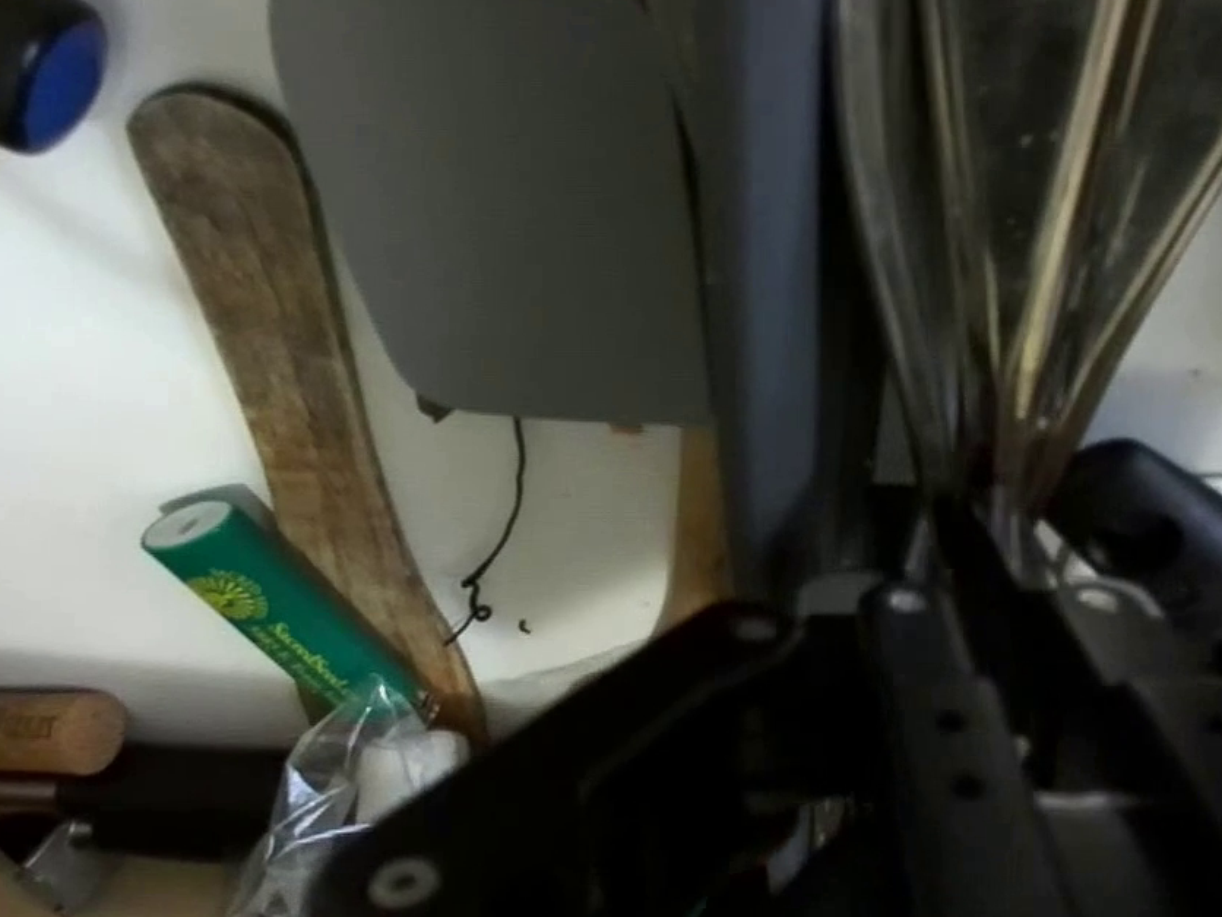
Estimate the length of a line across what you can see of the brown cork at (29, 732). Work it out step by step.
True span ≈ 2.1 cm
Edge pixels: (29, 771), (30, 692)
Apparent span = √((30 − 29)² + (771 − 692)²) = 79 px
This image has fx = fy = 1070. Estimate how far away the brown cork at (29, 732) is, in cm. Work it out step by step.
Distance = focal length × true span / apparent span = 1070 × 2.1 / 79 = 28.4 cm
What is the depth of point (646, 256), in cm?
15.9
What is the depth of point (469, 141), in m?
0.149
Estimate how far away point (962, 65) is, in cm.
12.2
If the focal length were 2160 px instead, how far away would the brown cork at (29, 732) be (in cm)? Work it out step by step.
Distance = focal length × true span / apparent span = 2160 × 2.1 / 79 = 57.4 cm
